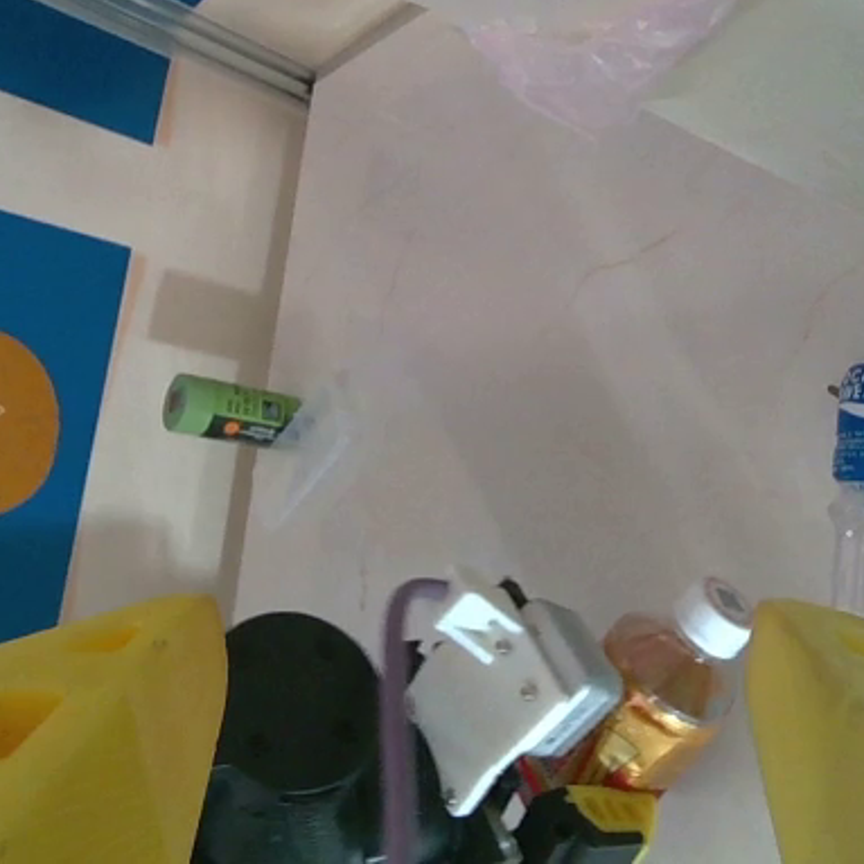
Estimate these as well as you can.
how far is the hand from the orange bottle at (675,662) at the finger tips
[centimetres] Return JSON.
Answer:
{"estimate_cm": 31.7}
